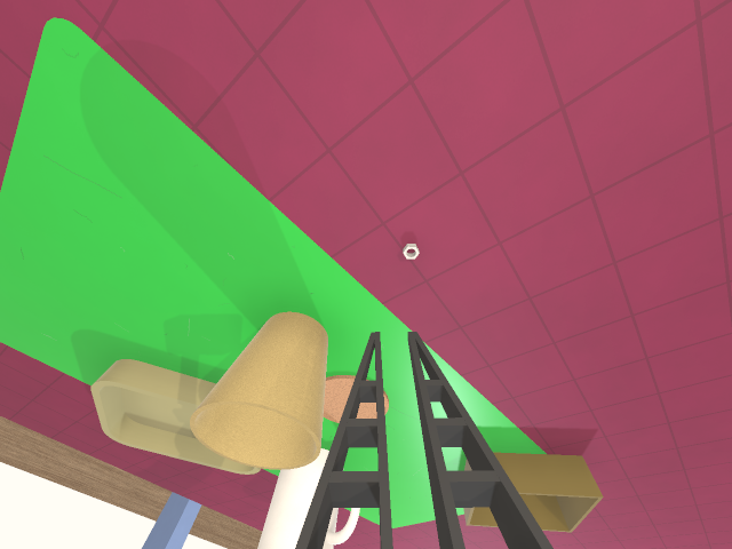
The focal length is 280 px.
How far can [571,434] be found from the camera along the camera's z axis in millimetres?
306

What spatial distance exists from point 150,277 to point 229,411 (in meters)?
0.126

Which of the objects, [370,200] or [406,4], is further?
[370,200]

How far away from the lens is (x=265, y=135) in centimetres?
16.5

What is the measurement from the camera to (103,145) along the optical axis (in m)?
0.175

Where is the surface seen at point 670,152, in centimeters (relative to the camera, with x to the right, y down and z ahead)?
(16.5, -6.6, 15.3)

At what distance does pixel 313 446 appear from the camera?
19.2 centimetres

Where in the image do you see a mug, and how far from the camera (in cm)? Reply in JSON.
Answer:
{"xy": [296, 506], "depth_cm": 31.6}

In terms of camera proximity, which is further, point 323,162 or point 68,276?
point 68,276

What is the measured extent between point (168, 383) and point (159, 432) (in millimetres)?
137

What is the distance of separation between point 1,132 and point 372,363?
0.304 m

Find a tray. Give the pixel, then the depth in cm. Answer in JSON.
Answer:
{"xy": [156, 415], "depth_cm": 35.0}

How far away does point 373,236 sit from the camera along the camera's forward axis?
195mm

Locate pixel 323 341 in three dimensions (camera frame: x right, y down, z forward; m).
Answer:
(-0.036, 0.056, 0.234)

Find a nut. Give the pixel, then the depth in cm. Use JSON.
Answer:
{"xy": [411, 247], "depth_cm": 19.1}

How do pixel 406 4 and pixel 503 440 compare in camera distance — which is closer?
pixel 406 4

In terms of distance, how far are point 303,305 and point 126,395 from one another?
0.272m

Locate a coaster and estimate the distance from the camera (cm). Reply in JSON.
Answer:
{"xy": [339, 397], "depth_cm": 29.6}

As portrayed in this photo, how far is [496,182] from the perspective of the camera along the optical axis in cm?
16.9

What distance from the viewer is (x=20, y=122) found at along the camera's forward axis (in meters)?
0.172

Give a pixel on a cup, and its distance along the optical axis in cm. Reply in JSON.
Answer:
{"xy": [277, 386], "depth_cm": 17.2}

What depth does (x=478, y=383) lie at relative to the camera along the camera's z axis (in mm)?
272
